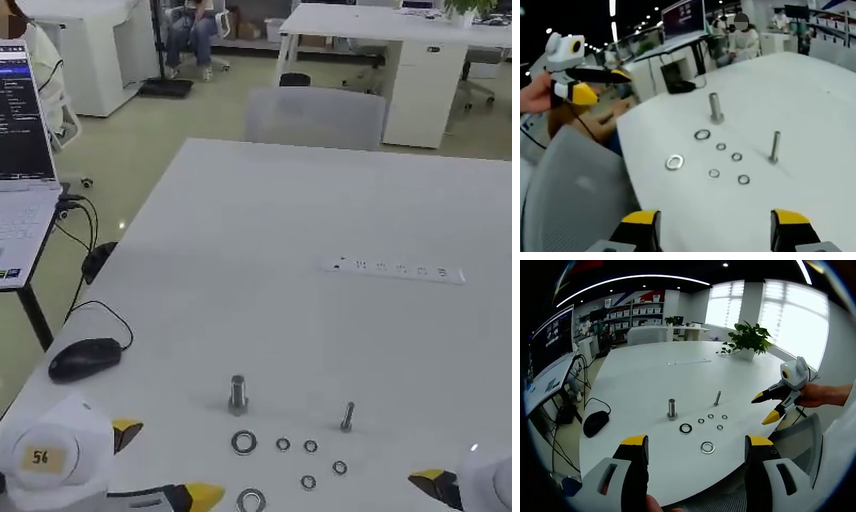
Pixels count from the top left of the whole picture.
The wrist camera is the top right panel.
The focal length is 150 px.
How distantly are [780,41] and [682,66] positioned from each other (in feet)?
7.70

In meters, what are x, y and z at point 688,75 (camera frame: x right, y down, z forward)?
(-0.005, -0.789, 2.269)

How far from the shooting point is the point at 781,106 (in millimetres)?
322

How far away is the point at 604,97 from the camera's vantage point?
14.300 ft

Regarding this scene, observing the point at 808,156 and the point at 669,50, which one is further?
the point at 669,50

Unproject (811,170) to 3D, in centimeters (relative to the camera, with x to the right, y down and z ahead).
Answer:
(19.0, 6.3, 16.8)

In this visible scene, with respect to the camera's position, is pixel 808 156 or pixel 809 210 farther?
pixel 808 156

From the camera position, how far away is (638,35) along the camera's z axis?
386.6cm

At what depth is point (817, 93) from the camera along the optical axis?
0.33 meters

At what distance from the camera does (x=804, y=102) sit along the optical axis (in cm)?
31.0

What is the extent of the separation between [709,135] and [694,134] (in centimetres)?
3.2

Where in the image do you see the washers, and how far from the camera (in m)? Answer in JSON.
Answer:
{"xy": [702, 135], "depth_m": 0.313}

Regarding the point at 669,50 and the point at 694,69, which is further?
the point at 694,69

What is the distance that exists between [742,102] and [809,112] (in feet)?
0.59

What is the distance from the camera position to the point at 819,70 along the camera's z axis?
1.590 feet

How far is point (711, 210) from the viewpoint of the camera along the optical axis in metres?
0.18

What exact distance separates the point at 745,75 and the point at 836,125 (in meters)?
0.39

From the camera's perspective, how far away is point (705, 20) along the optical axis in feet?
1.91
